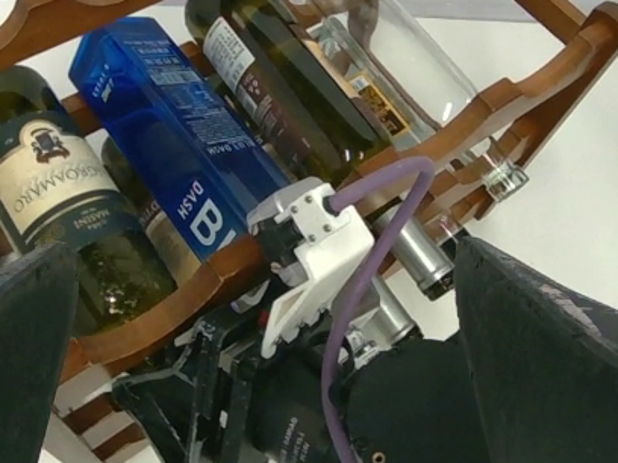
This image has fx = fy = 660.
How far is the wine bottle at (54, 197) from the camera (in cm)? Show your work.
Real size ≈ 6.9 cm
Opposite edges: (5, 231), (102, 166)
Apparent size = sqrt((102 - 5)^2 + (231 - 166)^2) = 117 px
Depth = focal length * real size / apparent size = 660 * 6.9 / 117 = 38.9 cm
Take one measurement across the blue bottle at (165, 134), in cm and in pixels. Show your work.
Real size ≈ 7.4 cm
Opposite edges: (129, 161), (217, 97)
Apparent size = sqrt((217 - 129)^2 + (161 - 97)^2) = 109 px
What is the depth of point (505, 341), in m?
0.115
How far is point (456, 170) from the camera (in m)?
0.491
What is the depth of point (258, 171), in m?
0.417
